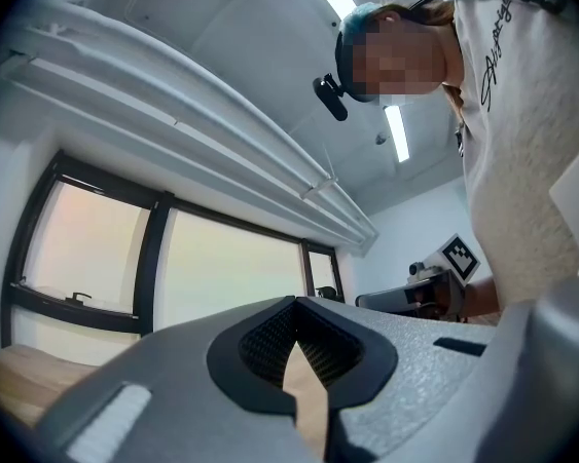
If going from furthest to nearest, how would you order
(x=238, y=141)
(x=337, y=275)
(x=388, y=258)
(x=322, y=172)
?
1. (x=388, y=258)
2. (x=337, y=275)
3. (x=322, y=172)
4. (x=238, y=141)

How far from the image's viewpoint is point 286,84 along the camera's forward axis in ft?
4.820

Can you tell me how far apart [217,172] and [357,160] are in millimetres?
2685

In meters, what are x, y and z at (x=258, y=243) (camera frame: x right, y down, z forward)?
(-0.328, 0.132, 1.634)

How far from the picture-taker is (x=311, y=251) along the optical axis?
223.9cm

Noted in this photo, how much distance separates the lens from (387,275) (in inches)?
108.46

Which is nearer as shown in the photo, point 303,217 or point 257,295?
point 257,295

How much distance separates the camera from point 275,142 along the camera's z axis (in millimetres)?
933

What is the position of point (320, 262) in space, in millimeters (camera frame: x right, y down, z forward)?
(477, 485, 2374)

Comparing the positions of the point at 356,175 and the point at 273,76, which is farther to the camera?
the point at 356,175

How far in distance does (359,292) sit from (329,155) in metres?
2.495

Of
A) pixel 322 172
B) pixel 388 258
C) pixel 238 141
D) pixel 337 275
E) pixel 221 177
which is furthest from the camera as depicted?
pixel 388 258

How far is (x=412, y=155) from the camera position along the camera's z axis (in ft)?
8.481

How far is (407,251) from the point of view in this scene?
259.7 centimetres

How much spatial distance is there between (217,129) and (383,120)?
100.84 inches

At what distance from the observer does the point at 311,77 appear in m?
1.398

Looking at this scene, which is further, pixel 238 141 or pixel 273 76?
pixel 273 76

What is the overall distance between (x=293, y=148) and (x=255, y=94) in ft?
4.447

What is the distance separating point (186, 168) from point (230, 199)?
0.396 metres

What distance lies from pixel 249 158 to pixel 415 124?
3043mm

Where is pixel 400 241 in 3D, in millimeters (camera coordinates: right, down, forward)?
(2248, 240, 2734)

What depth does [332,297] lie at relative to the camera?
1651mm

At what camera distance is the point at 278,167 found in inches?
45.99
